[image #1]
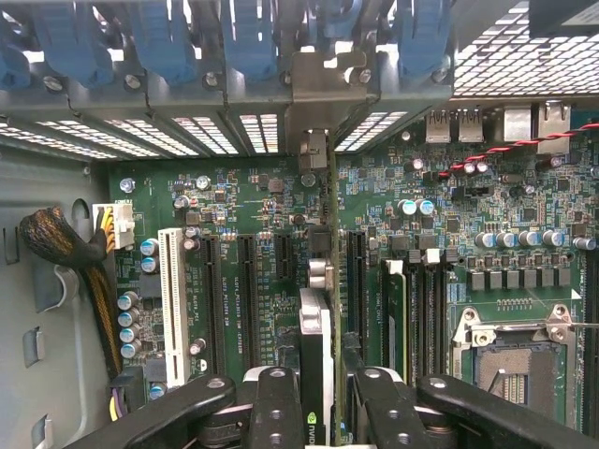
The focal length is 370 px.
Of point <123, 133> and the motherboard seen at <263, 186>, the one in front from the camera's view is point <123, 133>.
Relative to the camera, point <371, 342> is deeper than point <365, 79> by 0.12 metres.
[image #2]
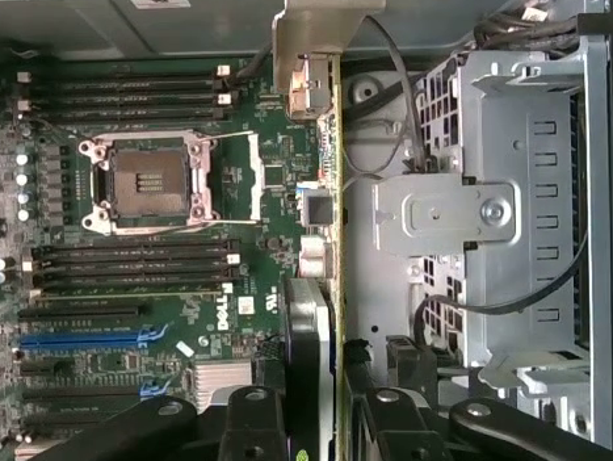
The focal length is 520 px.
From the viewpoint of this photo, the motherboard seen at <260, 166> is 0.39 metres away.
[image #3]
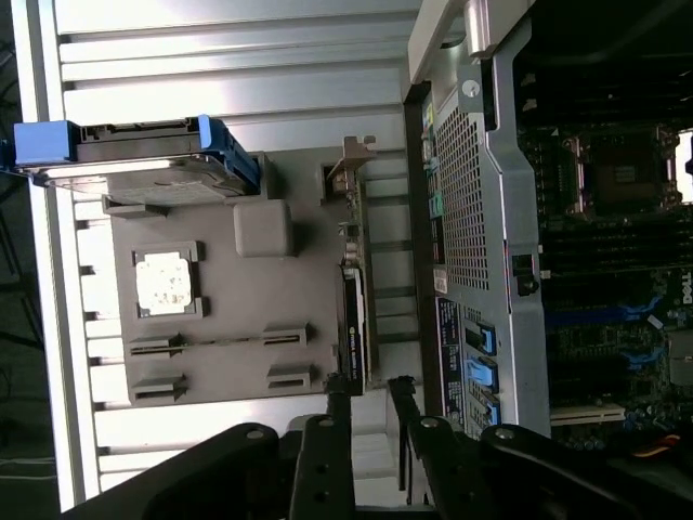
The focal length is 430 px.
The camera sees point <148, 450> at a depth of 0.37 metres.
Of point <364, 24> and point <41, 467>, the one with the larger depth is point <41, 467>.
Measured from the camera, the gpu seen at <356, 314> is 0.29 metres away.
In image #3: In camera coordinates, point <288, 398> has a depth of 0.37 metres.
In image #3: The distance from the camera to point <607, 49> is 0.33 metres.
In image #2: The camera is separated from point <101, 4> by 0.27 metres.
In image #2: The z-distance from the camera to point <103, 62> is 0.37 metres.
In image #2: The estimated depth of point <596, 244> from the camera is 0.25 metres.
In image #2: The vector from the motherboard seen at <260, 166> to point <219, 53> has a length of 0.09 metres.
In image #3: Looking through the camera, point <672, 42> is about 0.33 metres away.
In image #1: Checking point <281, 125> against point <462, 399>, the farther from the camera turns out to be point <281, 125>.
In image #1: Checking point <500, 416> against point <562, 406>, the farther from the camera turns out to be point <562, 406>.
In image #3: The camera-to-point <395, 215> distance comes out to 0.37 metres.
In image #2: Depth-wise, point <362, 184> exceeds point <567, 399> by 0.12 metres.
